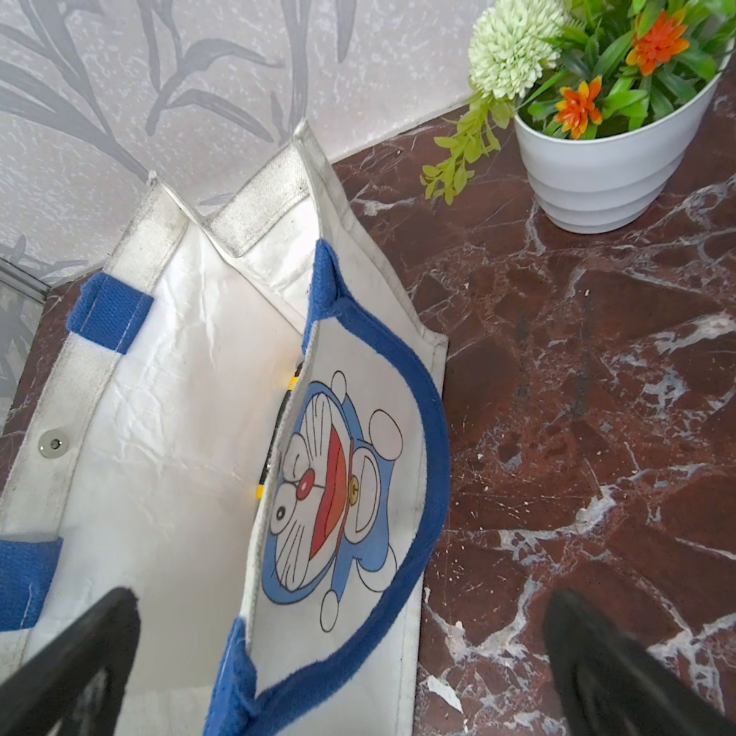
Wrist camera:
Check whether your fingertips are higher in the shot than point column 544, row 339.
no
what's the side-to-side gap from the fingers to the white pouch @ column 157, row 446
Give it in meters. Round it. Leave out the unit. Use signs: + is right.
-0.13
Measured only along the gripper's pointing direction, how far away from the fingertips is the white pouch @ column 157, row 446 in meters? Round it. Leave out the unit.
0.17
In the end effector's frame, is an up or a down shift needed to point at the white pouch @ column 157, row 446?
down
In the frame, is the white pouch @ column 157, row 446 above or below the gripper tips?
above
